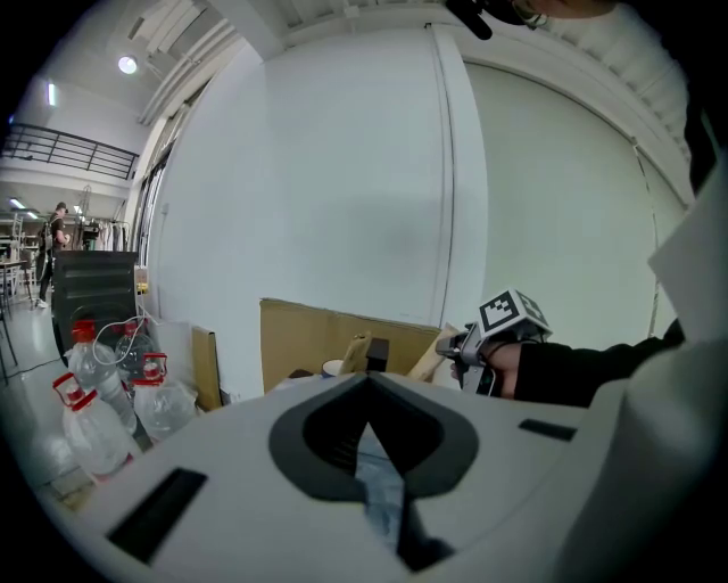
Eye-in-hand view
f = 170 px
- Depth to the point at column 446, row 382, please. I need it in cm. Tell me briefly.
- 42.5 cm from the camera.
- Of the point at column 336, row 269 and the spot near column 332, row 368, which one is farther from the camera? Use a full sentence.
- The point at column 336, row 269 is the more distant one.
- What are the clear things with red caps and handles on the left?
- They are large clear plastic bottles.
- what is distance of the point at column 432, row 359 to the camera
I need it in cm. Tell me briefly.
- About 33.3 cm from the camera.
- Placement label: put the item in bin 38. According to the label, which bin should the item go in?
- Bin 38
- Find the depth of the point at column 419, row 190. I need it in cm. Tell me briefly.
- That's 44.1 cm.
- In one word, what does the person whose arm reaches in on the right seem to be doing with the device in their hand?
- Gripping
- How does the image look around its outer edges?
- It has a strong fisheye distortion, and the corners fade to black.
